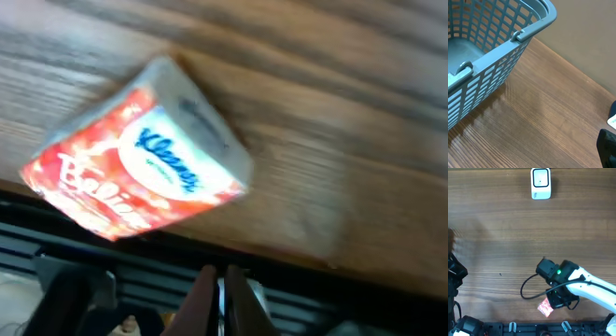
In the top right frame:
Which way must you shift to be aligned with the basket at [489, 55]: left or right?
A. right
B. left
B. left
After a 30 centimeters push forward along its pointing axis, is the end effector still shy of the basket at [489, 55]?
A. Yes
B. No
B. No
